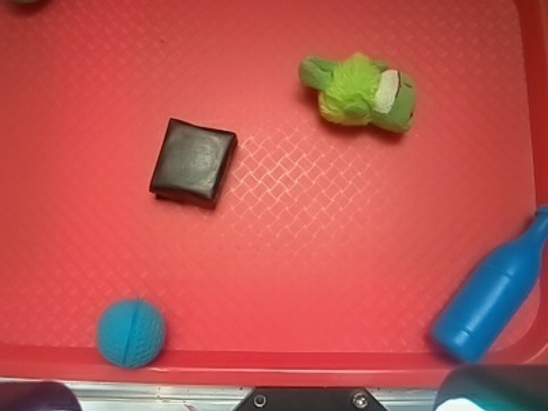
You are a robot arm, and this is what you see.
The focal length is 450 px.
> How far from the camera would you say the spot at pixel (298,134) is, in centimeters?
33.9 centimeters
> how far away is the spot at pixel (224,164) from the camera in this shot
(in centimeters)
31.6 centimeters
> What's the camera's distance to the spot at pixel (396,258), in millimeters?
326 millimeters
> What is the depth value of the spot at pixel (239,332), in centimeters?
31.0 centimeters
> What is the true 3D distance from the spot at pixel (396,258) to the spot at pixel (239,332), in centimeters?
12.4 centimeters
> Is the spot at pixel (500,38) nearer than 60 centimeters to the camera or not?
yes
